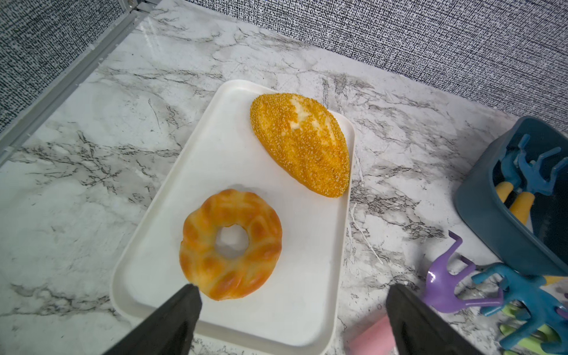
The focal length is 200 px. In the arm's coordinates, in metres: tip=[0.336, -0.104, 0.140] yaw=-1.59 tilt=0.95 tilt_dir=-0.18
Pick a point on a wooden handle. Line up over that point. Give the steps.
Wooden handle: at (521, 206)
Spot straight below the gripper: (264, 289)
Error right in the picture ≈ 0.351 m
Error up in the picture ≈ 0.097 m
Picture right, in the arm's axes = (cos(yaw), sin(yaw)) = (cos(-1.59), sin(-1.59)) = (-0.019, -1.000)
Picture up, in the arm's axes = (-sin(yaw), cos(yaw)) = (1.000, -0.019)
Move = error right × picture right + error up × picture up = 0.351 × (-0.019, -1.000) + 0.097 × (1.000, -0.019) = (0.090, -0.353) m
New position = tip + move = (0.336, -0.104) + (0.090, -0.353) = (0.426, -0.457) m
Distance to move = √(0.090² + (-0.353)²) = 0.364 m
Lined up to begin with (within 0.02 m)? 0.364 ≥ 0.02, so no
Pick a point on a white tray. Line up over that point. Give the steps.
White tray: at (282, 319)
Spot straight below the gripper: (264, 289)
Error right in the picture ≈ 0.020 m
Error up in the picture ≈ -0.026 m
Picture right, in the arm's axes = (cos(yaw), sin(yaw)) = (cos(-1.59), sin(-1.59)) = (-0.019, -1.000)
Picture up, in the arm's axes = (-sin(yaw), cos(yaw)) = (1.000, -0.019)
Move = error right × picture right + error up × picture up = 0.020 × (-0.019, -1.000) + (-0.026) × (1.000, -0.019) = (-0.026, -0.020) m
New position = tip + move = (0.336, -0.104) + (-0.026, -0.020) = (0.310, -0.124) m
Distance to move = √((-0.026)² + (-0.020)²) = 0.033 m
Lined up to begin with (within 0.02 m)? 0.033 ≥ 0.02, so no
